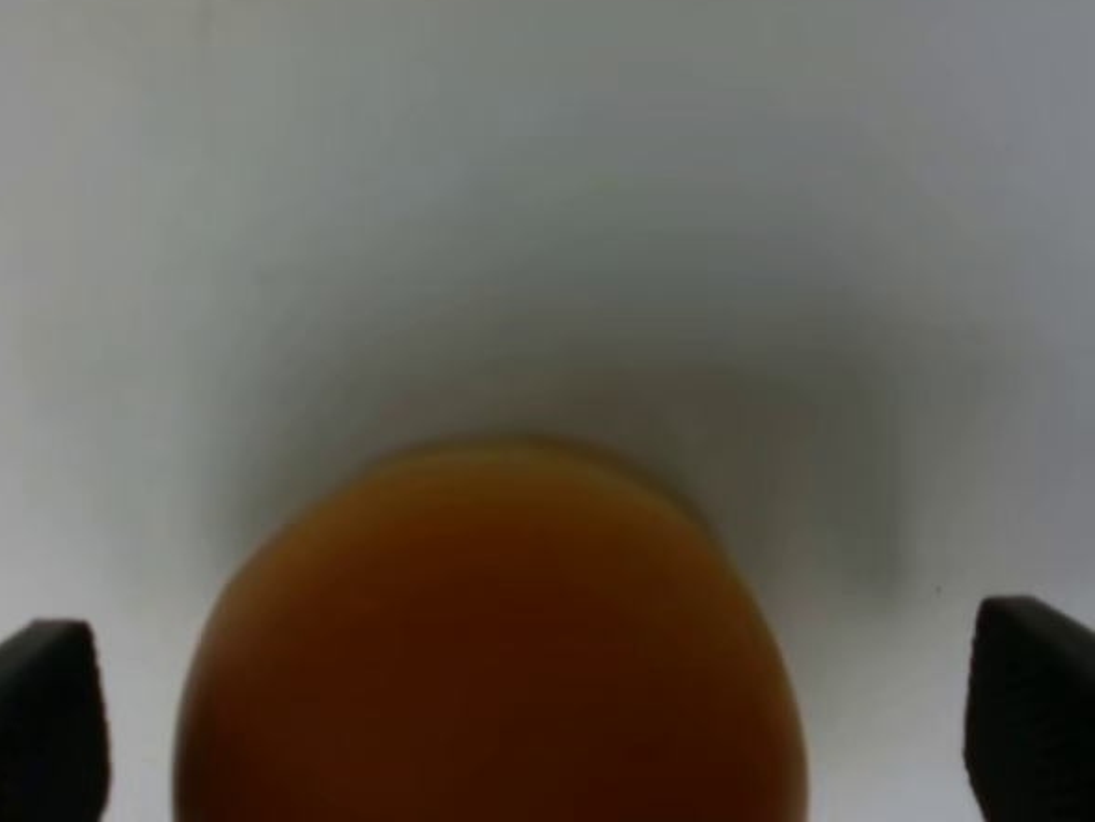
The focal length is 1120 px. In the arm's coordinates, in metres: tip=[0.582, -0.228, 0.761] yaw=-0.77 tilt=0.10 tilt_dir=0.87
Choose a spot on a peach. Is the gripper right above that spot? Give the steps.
Peach: pixel (490, 647)
Spot straight below the gripper: (539, 671)
Gap right in the picture ≈ -0.005 m
Gap up in the picture ≈ 0.008 m
Picture right, in the arm's axes = (cos(yaw), sin(yaw)) = (cos(-0.77), sin(-0.77)) = (0.718, -0.696)
Picture up, in the arm's axes = (-sin(yaw), cos(yaw)) = (0.696, 0.718)
Move = gap right × picture right + gap up × picture up = -0.005 × (0.718, -0.696) + 0.008 × (0.696, 0.718) = (0.002, 0.009) m
New position = tip + move = (0.582, -0.228) + (0.002, 0.009) = (0.584, -0.219) m
Length of the move = √(0.002² + 0.009²) = 0.009 m
Lined up (within 0.02 m)? 0.009 < 0.02, so yes
